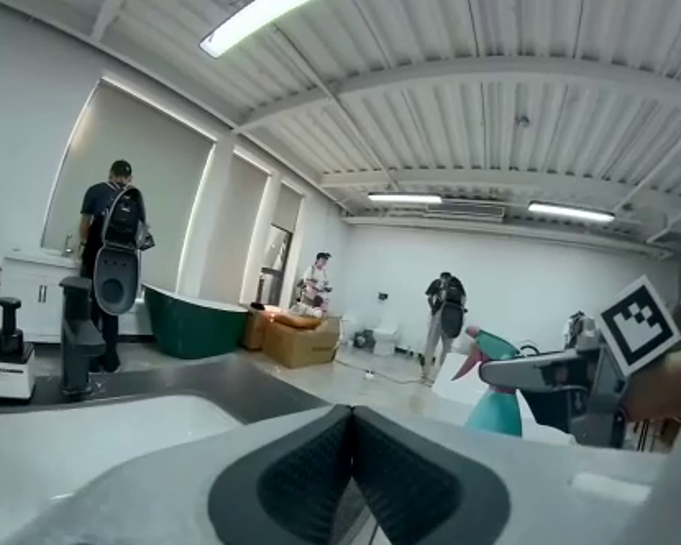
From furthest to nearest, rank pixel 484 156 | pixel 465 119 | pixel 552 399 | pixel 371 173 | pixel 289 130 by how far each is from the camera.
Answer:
pixel 371 173, pixel 289 130, pixel 484 156, pixel 465 119, pixel 552 399

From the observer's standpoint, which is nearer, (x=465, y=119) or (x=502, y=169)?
(x=465, y=119)

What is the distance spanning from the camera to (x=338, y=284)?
5306 millimetres

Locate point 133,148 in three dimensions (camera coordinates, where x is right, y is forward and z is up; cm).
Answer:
(-224.4, 212.5, 136.6)

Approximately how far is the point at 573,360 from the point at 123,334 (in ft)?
10.821

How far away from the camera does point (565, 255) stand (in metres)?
3.308

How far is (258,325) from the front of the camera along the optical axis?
2.989 metres

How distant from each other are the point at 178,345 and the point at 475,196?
461.1 centimetres

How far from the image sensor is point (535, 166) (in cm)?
252.2

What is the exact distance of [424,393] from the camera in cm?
259.3

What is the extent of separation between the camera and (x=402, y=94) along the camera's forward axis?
6.917 ft

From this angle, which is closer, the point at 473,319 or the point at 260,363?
the point at 260,363

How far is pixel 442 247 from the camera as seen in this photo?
4383mm

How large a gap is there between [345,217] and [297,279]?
1.705 m

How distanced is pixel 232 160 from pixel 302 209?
157.4 cm

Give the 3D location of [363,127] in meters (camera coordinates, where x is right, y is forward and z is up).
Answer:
(0.268, 2.803, 1.779)

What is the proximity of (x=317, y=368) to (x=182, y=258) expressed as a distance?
2.182 meters

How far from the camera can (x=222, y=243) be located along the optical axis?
3316 mm

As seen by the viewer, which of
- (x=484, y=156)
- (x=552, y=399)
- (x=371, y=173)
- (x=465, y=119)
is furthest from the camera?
(x=371, y=173)

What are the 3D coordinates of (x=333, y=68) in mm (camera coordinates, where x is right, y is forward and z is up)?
(-77, 1977, 1920)

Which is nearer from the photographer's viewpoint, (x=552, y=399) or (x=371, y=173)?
(x=552, y=399)

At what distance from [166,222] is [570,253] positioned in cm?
597.6

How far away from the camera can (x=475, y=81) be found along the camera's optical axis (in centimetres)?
153.3
